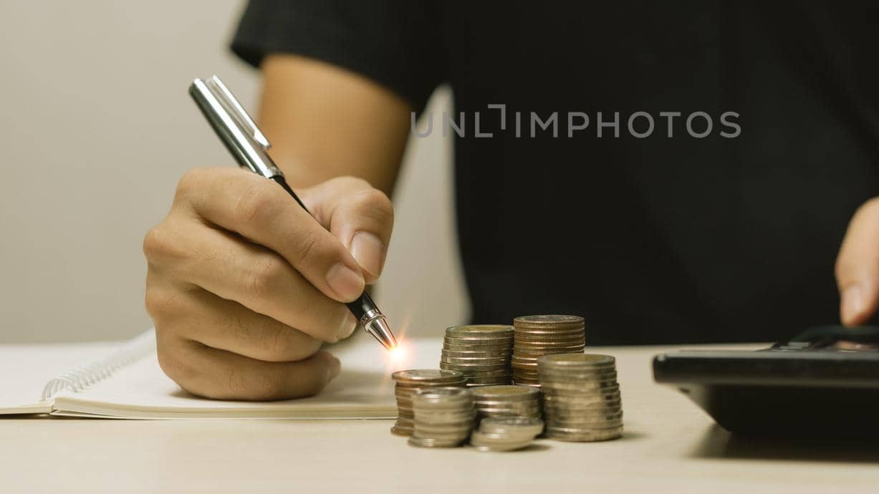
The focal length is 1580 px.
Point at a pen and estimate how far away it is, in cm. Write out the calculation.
Pixel: (265, 166)
Endpoints: (198, 79), (393, 346)
Span in pixels = sqrt((393 - 198)^2 + (346 - 79)^2) = 331 px
Real span ≈ 13.0 cm
Depth = focal length * real span / span in pixels = 1580 * 13.0 / 331 = 62.1 cm
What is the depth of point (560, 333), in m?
0.561
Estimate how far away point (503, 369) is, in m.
0.565
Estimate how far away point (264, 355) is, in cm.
58.7
